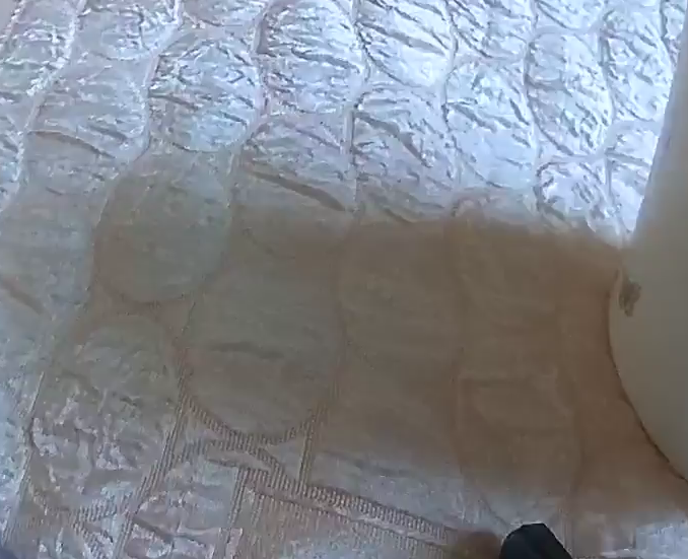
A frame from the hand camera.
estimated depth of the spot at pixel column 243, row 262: 130 millimeters.
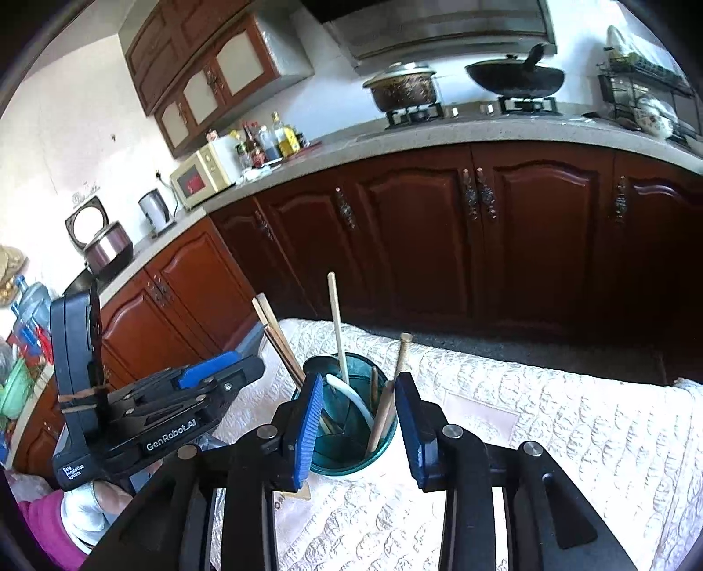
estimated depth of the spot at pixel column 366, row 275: 1014 millimeters.
